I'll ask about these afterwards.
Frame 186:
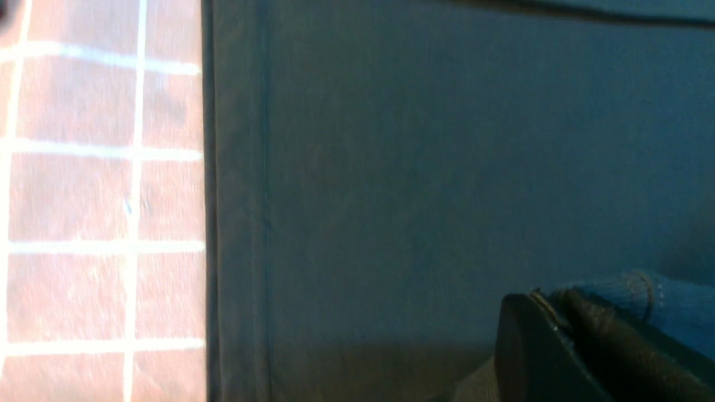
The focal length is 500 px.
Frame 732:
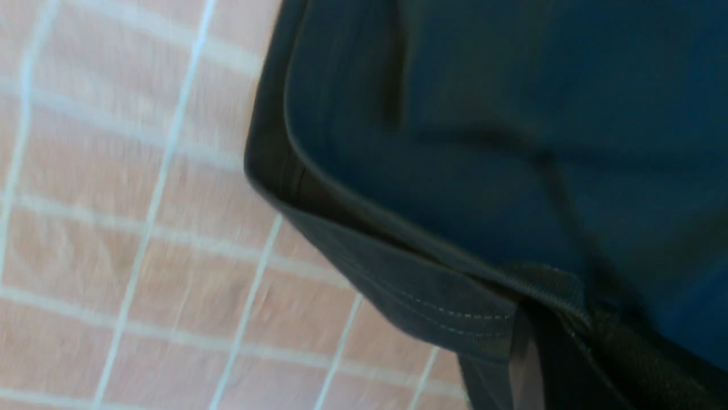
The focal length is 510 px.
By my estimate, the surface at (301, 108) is 19.7 cm from the camera.
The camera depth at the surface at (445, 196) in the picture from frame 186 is 23.2 cm.
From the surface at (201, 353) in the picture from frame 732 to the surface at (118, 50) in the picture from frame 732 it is 12.7 cm.
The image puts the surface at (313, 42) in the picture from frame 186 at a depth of 23.6 cm.
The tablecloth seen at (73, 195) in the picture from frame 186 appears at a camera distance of 21.0 cm.
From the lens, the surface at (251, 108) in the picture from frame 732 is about 20.2 cm away.
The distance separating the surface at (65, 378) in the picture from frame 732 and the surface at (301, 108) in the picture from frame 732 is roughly 14.8 cm.
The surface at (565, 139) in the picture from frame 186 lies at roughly 24.6 cm from the camera.
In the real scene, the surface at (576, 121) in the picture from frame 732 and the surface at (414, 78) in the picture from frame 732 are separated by 7.0 cm, point to point.
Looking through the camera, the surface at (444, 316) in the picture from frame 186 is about 22.3 cm away.
